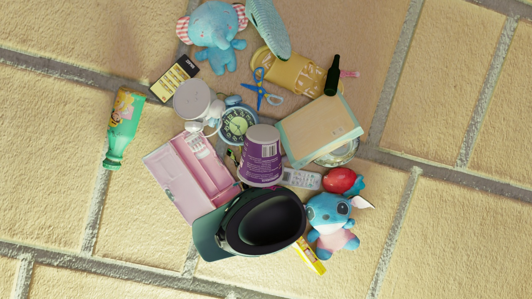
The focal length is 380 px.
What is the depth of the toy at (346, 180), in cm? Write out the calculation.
Edge pixels: (324, 175), (364, 188)
True size parallel to the image plane ~ 11.7 cm
Size in pixels = sqrt((364 - 324)**2 + (188 - 175)**2) = 42 px
Distance from the camera = focal length * true size / size in pixels = 380 * 11.7 / 42 = 105.9 cm
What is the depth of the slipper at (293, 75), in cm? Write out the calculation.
Edge pixels: (253, 53), (324, 86)
True size parallel to the image plane ~ 20.4 cm
Size in pixels = sqrt((324 - 253)**2 + (86 - 53)**2) = 78 px
Distance from the camera = focal length * true size / size in pixels = 380 * 20.4 / 78 = 99.4 cm
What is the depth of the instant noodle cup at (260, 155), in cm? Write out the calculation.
Edge pixels: (260, 124), (260, 187)
True size parallel to the image plane ~ 16.0 cm
Size in pixels = 187 - 124 = 63 px
Distance from the camera = focal length * true size / size in pixels = 380 * 16.0 / 63 = 96.5 cm
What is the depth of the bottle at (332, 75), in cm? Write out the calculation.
Edge pixels: (337, 54), (329, 96)
True size parallel to the image plane ~ 11.0 cm
Size in pixels = sqrt((337 - 329)**2 + (96 - 54)**2) = 43 px
Distance from the camera = focal length * true size / size in pixels = 380 * 11.0 / 43 = 97.2 cm
